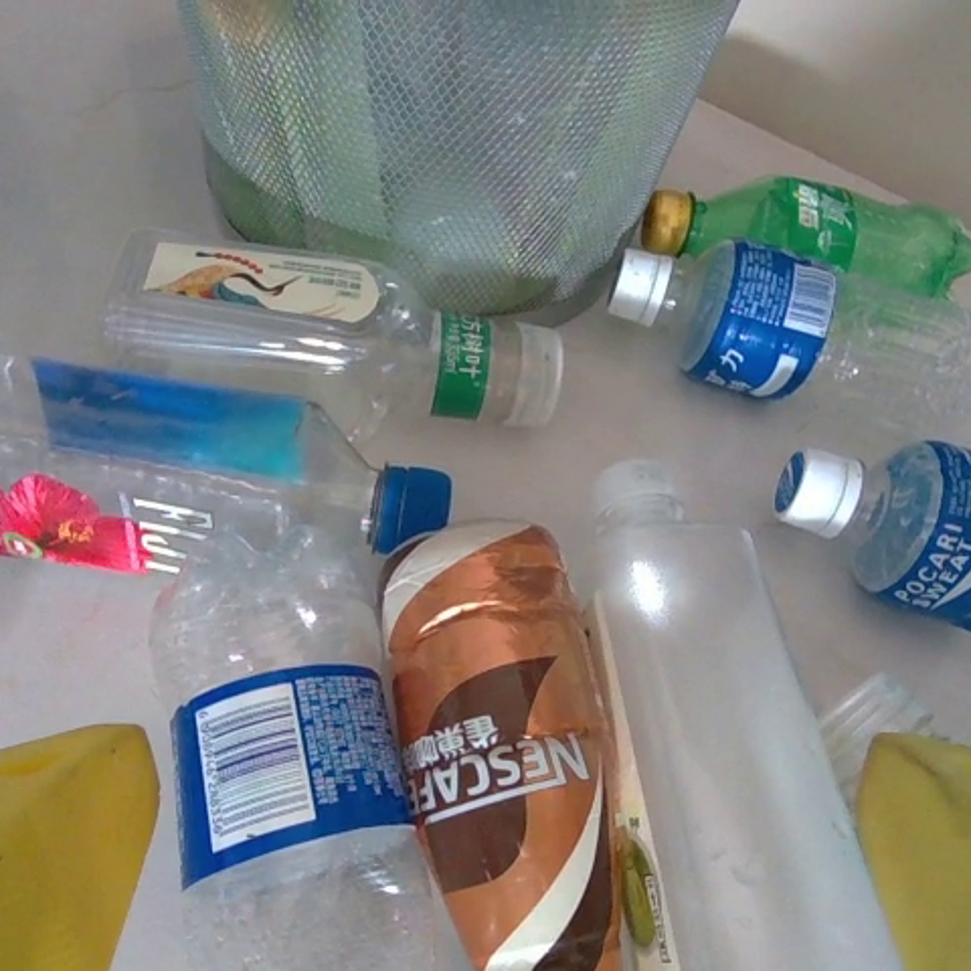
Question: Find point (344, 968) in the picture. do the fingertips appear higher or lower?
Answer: Higher.

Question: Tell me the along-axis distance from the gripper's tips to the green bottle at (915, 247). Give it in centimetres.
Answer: 32.0 centimetres.

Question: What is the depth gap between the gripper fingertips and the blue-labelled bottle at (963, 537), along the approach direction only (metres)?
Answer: 0.165 metres.

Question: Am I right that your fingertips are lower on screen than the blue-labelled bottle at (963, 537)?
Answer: Yes.

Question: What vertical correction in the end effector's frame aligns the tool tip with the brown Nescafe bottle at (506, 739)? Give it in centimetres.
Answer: Down 7.2 centimetres.

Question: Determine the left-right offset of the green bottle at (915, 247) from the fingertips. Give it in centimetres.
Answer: Right 19.3 centimetres.

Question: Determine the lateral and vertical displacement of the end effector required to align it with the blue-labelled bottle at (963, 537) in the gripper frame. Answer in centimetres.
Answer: Right 15.5 centimetres and down 6.4 centimetres.

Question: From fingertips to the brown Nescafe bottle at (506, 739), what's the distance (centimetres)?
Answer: 10.6 centimetres.

